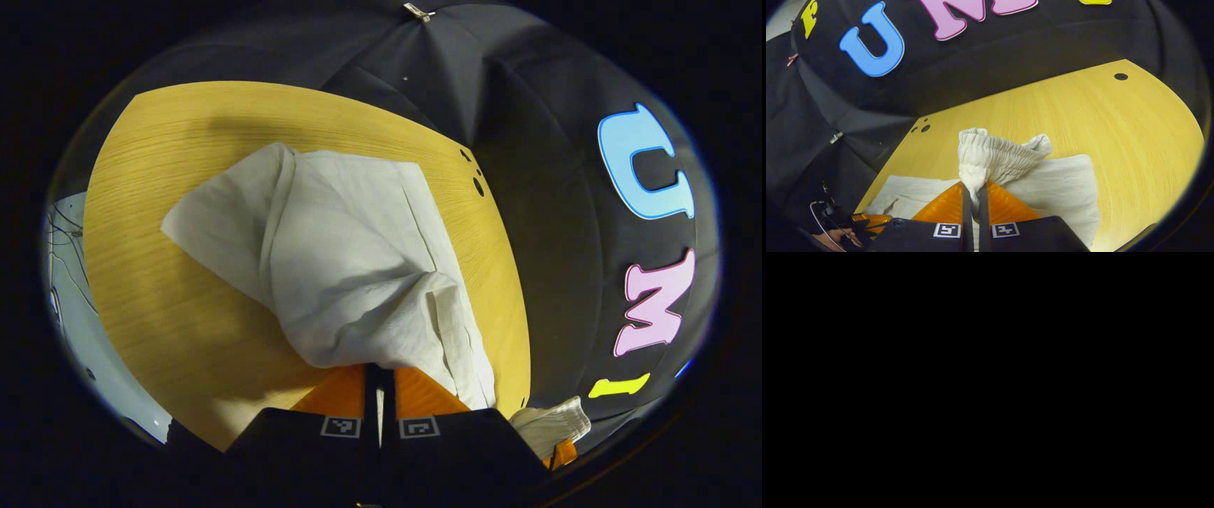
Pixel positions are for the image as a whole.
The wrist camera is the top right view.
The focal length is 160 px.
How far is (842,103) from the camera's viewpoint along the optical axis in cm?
49.8

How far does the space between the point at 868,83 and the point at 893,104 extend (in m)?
0.17

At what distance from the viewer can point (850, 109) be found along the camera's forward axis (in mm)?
535

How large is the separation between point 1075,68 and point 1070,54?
85 millimetres

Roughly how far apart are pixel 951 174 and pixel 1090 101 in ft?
1.47

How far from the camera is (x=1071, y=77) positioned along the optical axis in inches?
20.57

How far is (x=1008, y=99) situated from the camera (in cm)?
58.4

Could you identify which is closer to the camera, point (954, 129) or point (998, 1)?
point (998, 1)

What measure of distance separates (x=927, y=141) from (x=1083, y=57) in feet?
2.30

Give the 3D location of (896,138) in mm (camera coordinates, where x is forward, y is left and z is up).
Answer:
(748, 500, -87)

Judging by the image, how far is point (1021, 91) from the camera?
592mm

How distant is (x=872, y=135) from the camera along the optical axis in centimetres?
67.2

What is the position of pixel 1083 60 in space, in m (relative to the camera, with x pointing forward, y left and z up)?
(0.482, -0.367, 0.270)

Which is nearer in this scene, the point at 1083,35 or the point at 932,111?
the point at 1083,35

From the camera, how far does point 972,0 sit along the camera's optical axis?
31.0cm

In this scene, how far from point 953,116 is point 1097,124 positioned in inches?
20.65

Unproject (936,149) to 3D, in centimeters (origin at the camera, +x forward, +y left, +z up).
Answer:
(50.2, 17.7, -9.1)

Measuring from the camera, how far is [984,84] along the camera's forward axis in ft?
1.91

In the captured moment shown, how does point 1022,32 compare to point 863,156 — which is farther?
point 863,156

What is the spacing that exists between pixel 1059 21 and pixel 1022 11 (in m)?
0.13

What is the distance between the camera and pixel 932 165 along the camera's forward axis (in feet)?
1.43
